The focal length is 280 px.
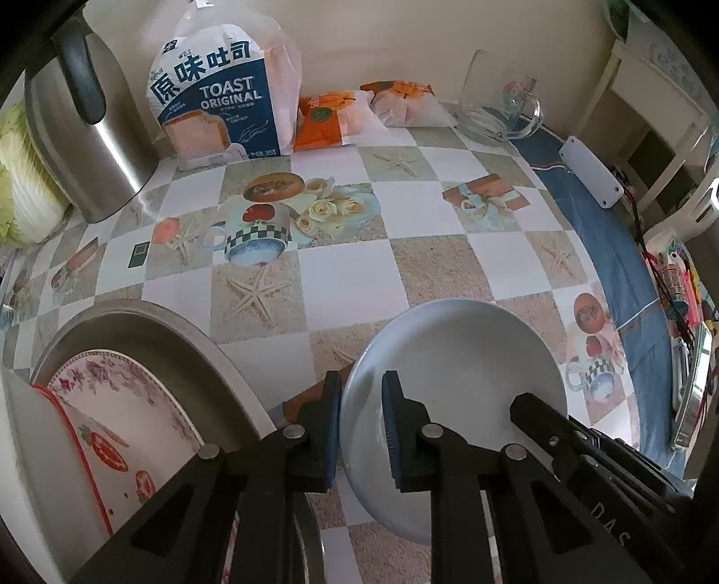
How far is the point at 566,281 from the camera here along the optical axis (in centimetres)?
19.7

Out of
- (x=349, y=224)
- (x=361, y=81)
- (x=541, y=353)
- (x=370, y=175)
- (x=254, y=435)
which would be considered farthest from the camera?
(x=361, y=81)

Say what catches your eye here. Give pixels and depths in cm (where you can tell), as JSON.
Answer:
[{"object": "plain white bowl", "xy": [463, 373], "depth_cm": 13.9}, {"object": "floral plate", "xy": [112, 404]}, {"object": "steel kettle", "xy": [85, 126]}, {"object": "strawberry-patterned plate", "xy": [107, 454]}, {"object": "glass mug", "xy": [499, 99]}, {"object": "metal basin", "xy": [148, 327], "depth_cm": 10.7}]

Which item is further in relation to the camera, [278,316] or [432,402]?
[278,316]

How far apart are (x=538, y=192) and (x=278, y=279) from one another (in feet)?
0.936

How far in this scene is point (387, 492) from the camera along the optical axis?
0.094 meters

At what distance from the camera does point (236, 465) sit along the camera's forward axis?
0.214ft

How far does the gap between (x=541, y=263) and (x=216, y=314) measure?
261mm

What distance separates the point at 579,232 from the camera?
224mm

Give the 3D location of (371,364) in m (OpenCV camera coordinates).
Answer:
(0.006, 0.025, 0.121)

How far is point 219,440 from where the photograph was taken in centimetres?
9.3

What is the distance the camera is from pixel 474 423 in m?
0.133

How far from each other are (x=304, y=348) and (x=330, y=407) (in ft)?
0.244

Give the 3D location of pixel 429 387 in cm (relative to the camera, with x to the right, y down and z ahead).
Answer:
(3.7, 4.2, 13.8)

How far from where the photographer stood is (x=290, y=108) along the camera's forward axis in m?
0.194

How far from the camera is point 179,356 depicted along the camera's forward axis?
10.4 centimetres

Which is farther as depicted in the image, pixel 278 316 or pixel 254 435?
pixel 278 316

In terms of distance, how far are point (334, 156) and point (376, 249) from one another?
0.116 meters
